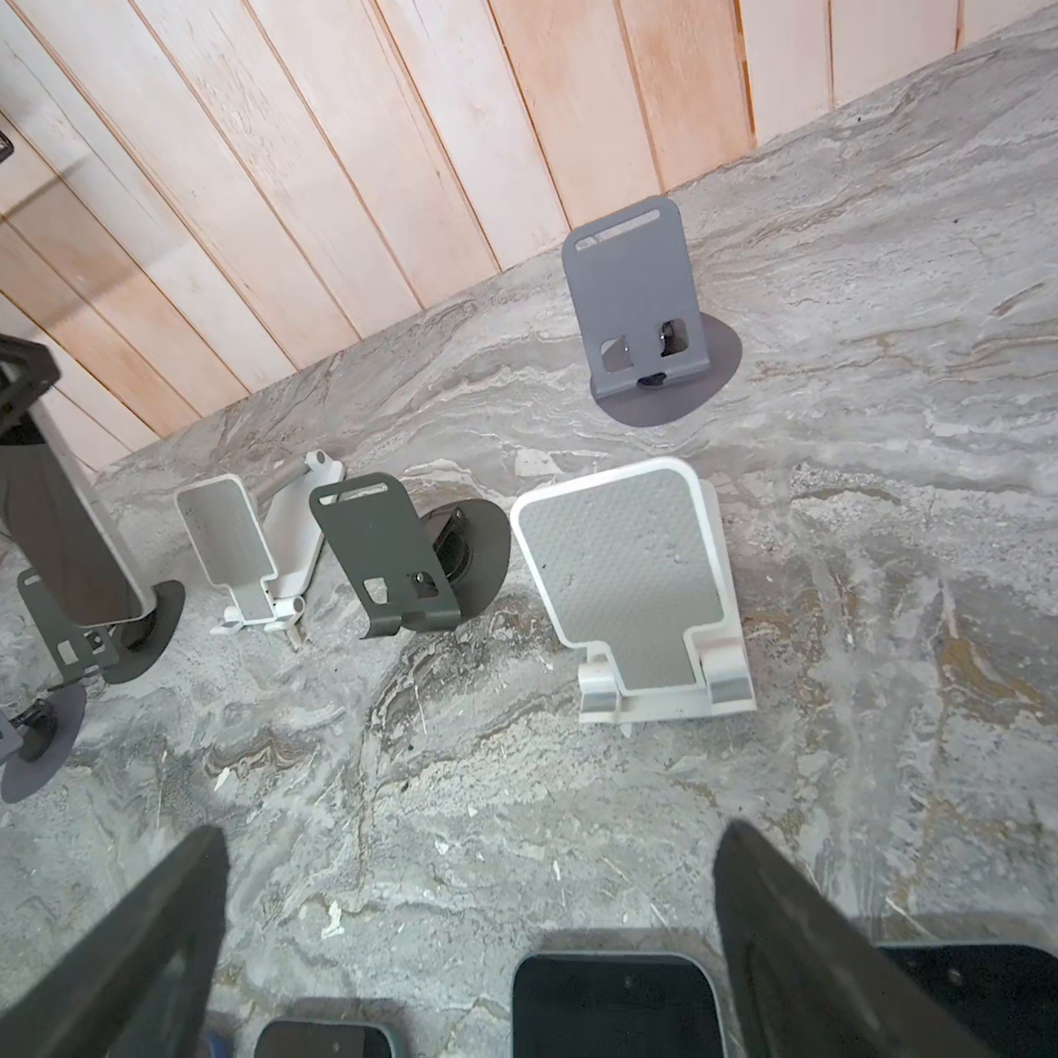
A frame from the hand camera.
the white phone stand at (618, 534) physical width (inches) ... 2.7
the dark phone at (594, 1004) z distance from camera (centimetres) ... 19.6
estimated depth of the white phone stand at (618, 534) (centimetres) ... 20.6
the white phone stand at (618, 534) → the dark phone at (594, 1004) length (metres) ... 0.147
